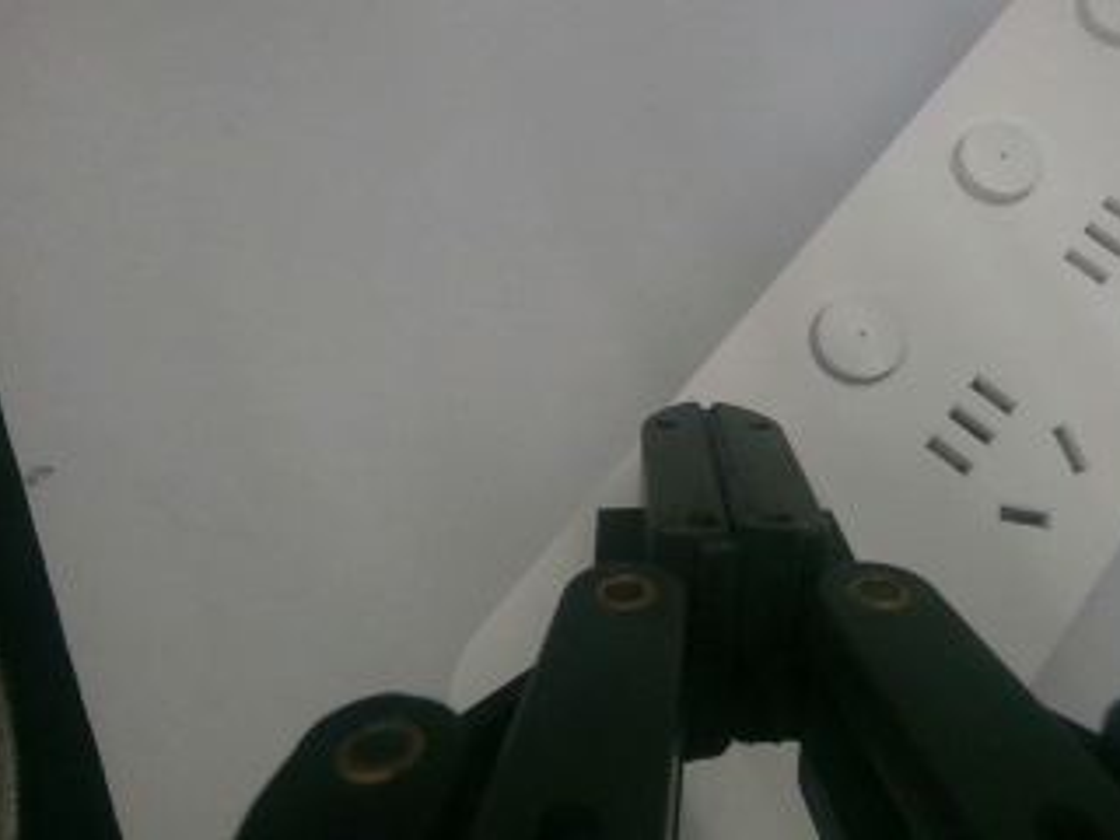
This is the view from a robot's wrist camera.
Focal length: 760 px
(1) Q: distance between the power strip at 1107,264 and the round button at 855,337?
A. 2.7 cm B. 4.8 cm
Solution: B
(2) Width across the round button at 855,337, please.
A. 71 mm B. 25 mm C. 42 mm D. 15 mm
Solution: D
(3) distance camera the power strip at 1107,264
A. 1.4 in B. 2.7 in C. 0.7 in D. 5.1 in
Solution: D
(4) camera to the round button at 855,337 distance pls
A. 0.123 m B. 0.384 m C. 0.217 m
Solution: A
